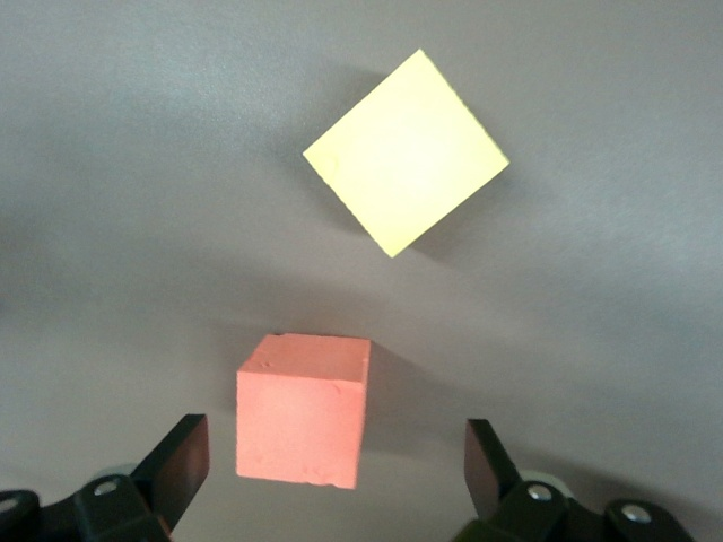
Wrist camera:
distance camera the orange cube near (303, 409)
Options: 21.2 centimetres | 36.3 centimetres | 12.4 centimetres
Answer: 21.2 centimetres
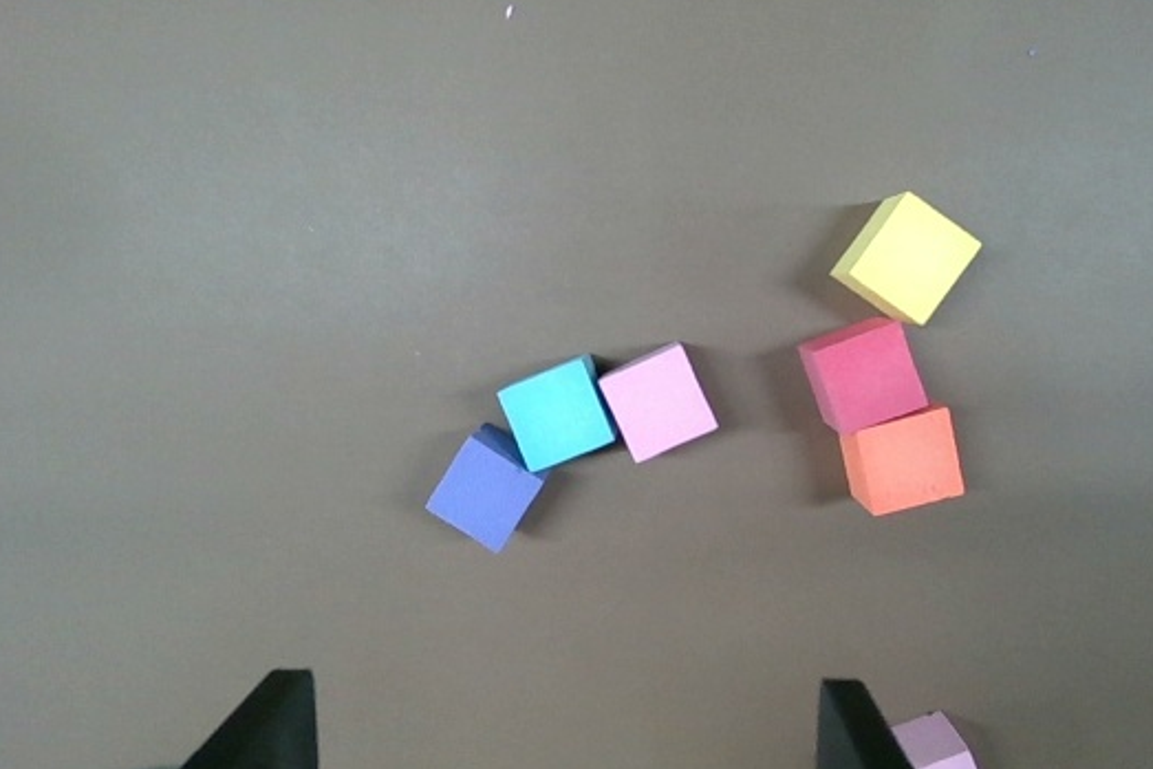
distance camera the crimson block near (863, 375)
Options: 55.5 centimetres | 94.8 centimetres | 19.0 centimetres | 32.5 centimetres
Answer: 55.5 centimetres
